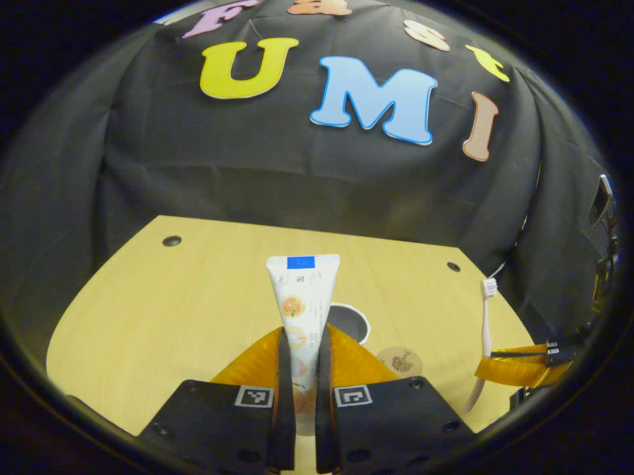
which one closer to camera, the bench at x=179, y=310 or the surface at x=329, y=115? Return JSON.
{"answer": "bench at x=179, y=310"}
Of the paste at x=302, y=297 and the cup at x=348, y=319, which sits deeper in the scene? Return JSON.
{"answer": "cup"}
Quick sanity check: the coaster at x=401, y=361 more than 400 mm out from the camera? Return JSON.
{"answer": false}
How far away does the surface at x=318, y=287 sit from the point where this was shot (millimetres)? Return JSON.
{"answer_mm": 105}
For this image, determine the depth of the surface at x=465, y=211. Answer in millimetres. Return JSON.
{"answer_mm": 656}
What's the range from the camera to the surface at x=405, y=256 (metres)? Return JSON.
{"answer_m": 0.624}
